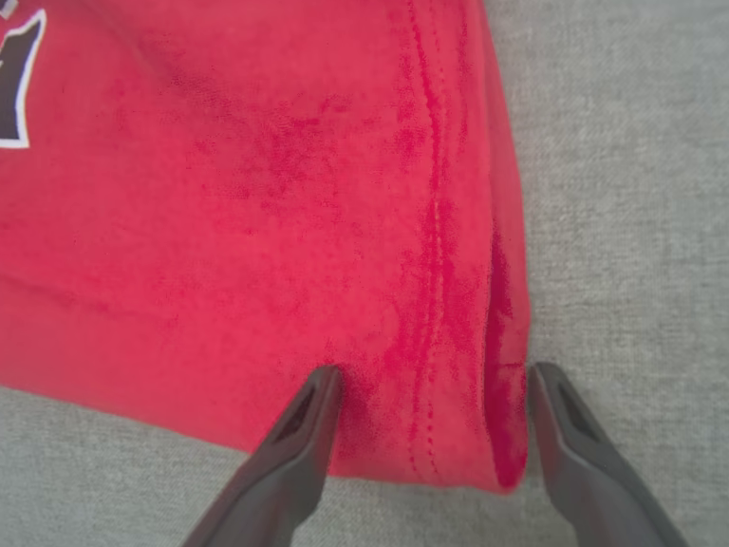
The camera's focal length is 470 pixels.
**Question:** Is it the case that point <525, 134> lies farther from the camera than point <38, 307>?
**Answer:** no

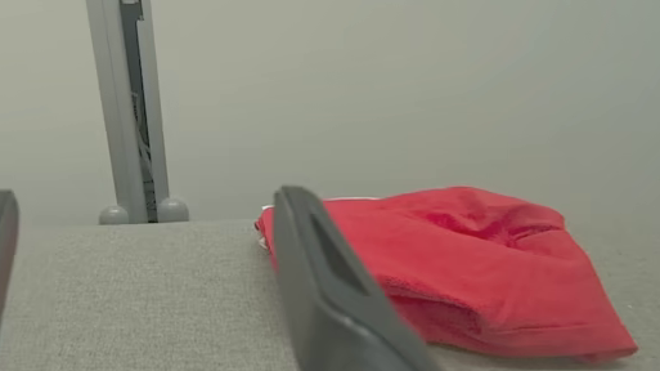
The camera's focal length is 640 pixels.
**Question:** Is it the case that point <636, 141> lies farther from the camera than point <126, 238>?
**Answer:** yes

